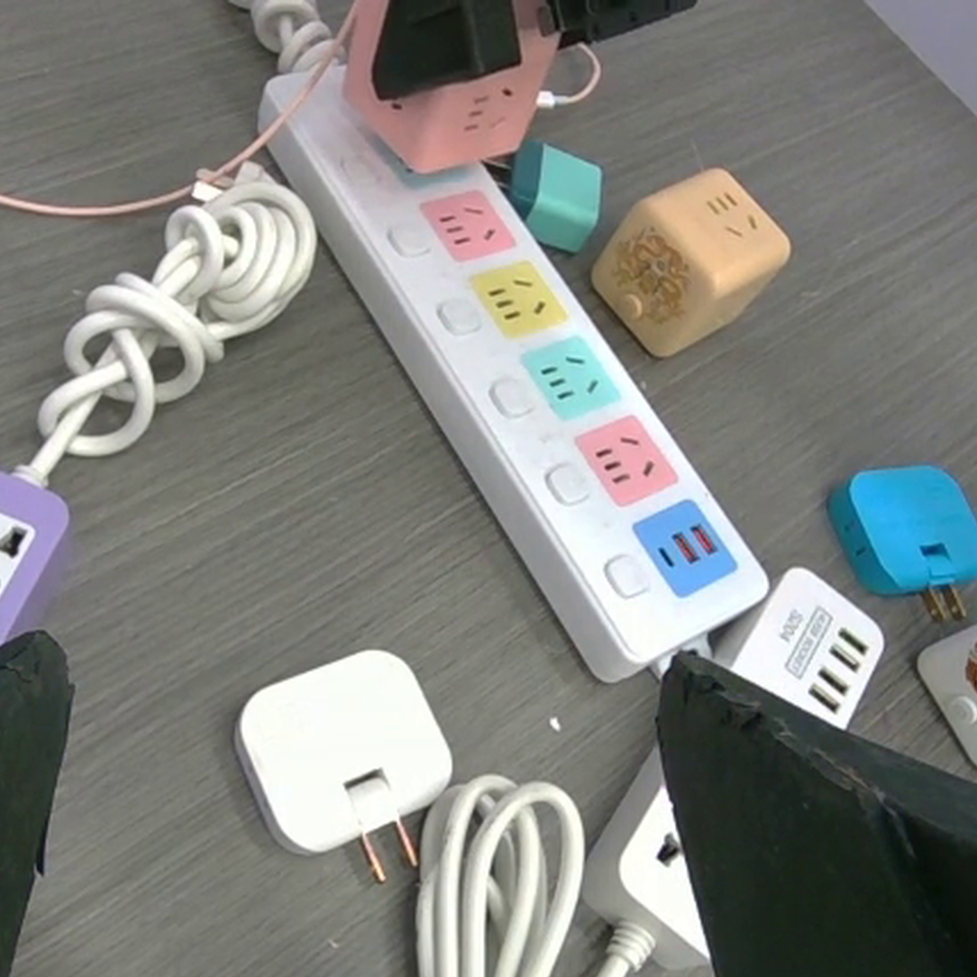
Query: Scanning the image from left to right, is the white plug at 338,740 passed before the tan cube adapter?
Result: Yes
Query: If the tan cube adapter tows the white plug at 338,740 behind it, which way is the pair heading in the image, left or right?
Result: Right
